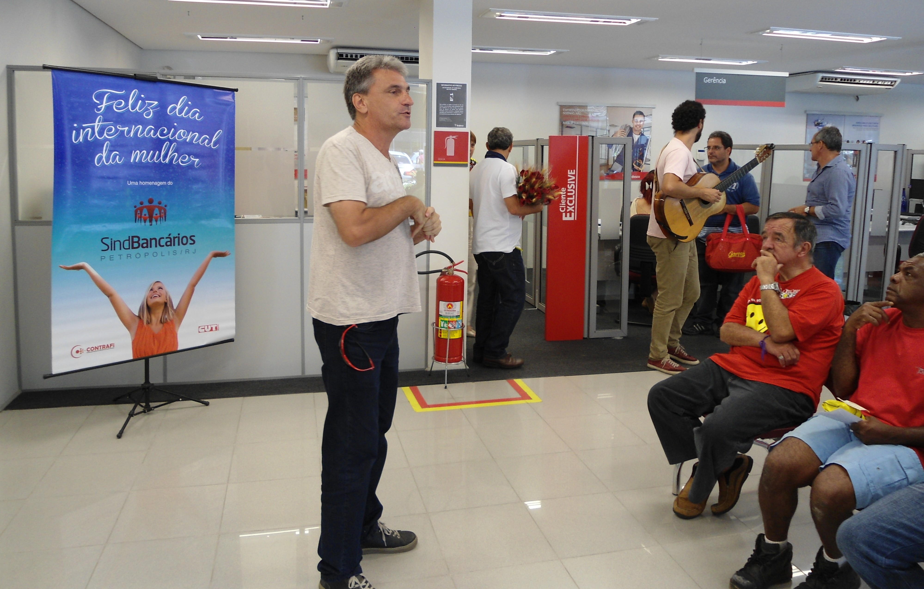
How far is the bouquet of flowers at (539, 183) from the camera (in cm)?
475.8
